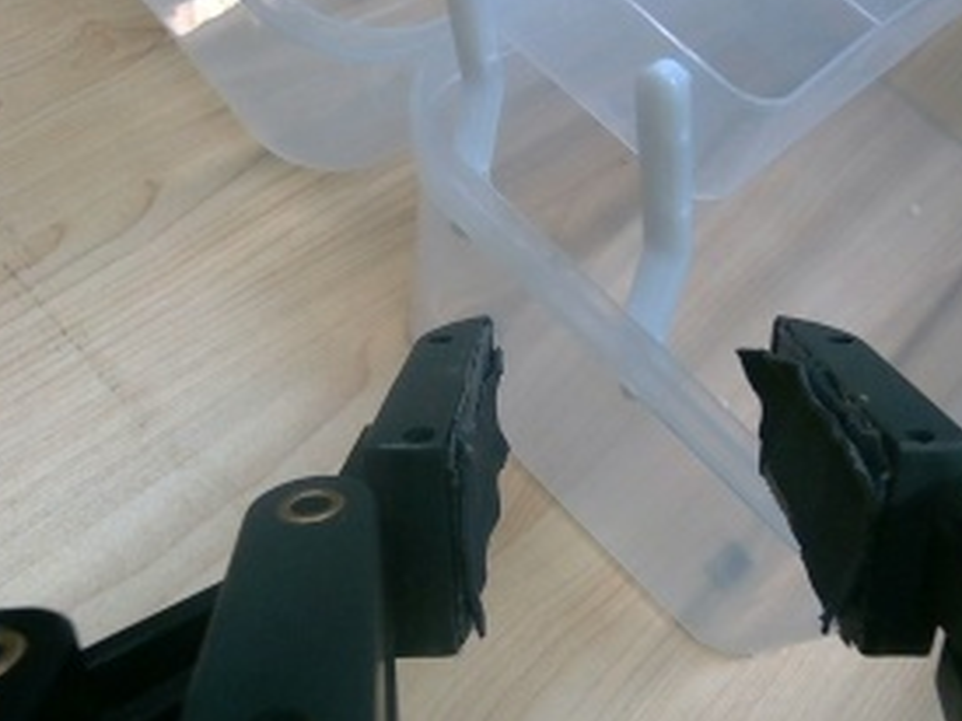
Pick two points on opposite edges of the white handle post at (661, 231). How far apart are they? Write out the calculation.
Real size ≈ 5.9 cm
Opposite edges: (658, 337), (667, 61)
Size in pixels = √((667 - 658)² + (337 - 61)²) = 276 px
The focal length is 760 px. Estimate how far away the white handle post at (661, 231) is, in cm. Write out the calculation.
Depth = focal length × real size / size in pixels = 760 × 5.9 / 276 = 16.2 cm
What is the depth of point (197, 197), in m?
0.270
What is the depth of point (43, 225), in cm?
25.1
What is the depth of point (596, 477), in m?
0.229
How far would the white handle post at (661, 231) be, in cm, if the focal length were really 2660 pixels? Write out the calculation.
Depth = focal length × real size / size in pixels = 2660 × 5.9 / 276 = 56.9 cm
